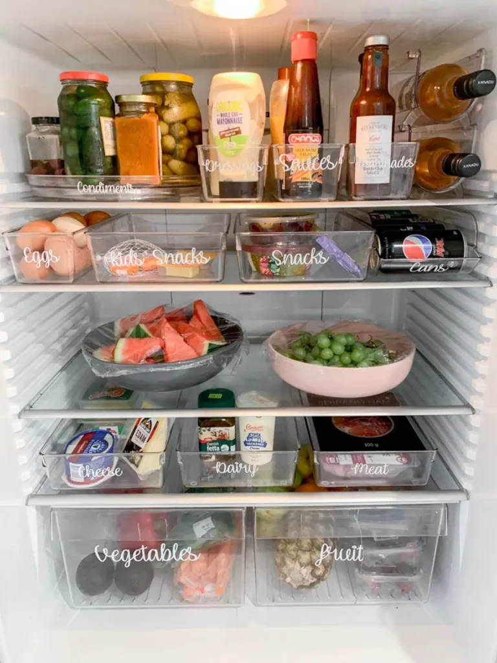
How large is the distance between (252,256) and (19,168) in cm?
51

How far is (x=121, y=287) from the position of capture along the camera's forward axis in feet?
3.42

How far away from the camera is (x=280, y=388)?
53.3 inches

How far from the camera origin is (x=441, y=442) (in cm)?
128

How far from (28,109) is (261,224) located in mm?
556

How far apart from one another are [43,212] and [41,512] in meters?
0.69

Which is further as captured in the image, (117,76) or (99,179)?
(117,76)

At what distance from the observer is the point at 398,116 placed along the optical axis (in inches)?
48.9

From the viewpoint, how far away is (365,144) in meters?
0.99

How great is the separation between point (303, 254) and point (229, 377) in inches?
18.4

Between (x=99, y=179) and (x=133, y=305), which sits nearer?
(x=99, y=179)

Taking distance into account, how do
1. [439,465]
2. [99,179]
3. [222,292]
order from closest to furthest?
[99,179]
[439,465]
[222,292]

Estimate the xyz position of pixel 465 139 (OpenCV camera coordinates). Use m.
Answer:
(0.43, -0.38, 1.07)

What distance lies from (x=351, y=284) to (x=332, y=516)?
0.55 m

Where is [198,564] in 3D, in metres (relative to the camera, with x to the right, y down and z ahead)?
(-0.11, 0.54, 1.24)

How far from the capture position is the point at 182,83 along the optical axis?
3.56 ft

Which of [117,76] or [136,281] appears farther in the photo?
[117,76]

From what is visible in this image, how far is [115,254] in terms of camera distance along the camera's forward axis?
106cm

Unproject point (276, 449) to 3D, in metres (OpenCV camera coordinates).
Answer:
(0.07, 0.28, 1.27)

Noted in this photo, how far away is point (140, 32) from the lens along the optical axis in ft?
3.35

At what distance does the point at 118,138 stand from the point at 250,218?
302mm

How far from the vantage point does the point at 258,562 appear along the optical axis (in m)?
1.33

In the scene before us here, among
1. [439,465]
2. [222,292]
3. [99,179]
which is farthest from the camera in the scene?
[222,292]
